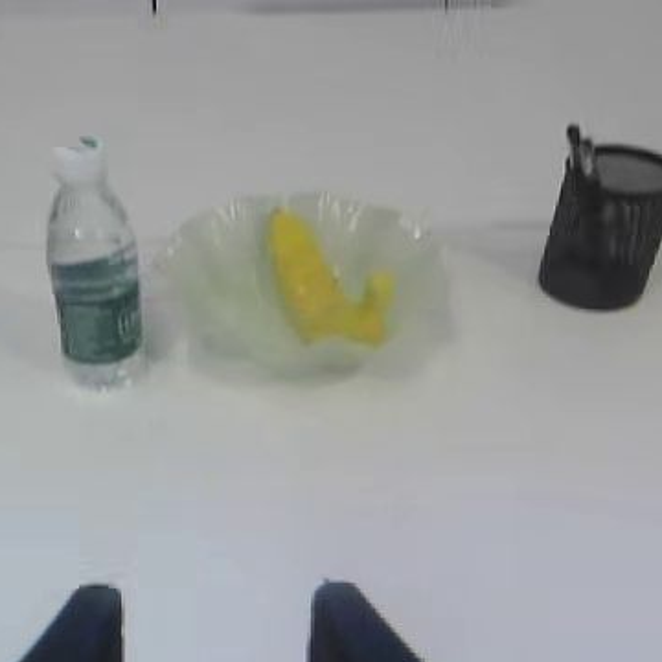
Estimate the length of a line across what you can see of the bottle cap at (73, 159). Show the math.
Real size ≈ 3.1 cm
Edges: (54, 159), (105, 159)
Apparent size = 105 − 54 = 51 px
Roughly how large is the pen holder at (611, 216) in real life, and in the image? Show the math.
Real size ≈ 12.6 cm
Edges: (580, 308), (633, 148)
Apparent size = √((633 − 580)² + (308 − 148)²) = 169 px
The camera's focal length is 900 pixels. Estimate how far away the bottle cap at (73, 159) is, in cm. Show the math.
Depth = focal length × real size ÷ apparent size = 900 × 3.1 ÷ 51 = 54.7 cm
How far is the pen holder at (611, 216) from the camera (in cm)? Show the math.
Depth = focal length × real size ÷ apparent size = 900 × 12.6 ÷ 169 = 67.1 cm
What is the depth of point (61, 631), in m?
0.102
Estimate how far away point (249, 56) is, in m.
1.114
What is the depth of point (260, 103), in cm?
101.3
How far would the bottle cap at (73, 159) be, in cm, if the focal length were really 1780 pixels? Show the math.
Depth = focal length × real size ÷ apparent size = 1780 × 3.1 ÷ 51 = 108.2 cm
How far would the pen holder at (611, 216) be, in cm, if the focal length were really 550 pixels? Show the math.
Depth = focal length × real size ÷ apparent size = 550 × 12.6 ÷ 169 = 41.0 cm
